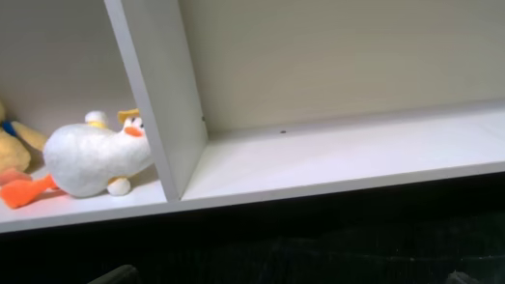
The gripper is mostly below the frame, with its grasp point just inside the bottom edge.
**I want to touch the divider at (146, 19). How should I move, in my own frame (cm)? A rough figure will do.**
Left by 14 centimeters / up by 6 centimeters / forward by 24 centimeters.

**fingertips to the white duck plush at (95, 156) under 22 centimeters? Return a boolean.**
False

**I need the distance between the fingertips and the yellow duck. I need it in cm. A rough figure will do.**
45 centimeters.

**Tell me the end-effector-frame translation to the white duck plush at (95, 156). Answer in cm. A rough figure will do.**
Left by 20 centimeters / down by 6 centimeters / forward by 21 centimeters.

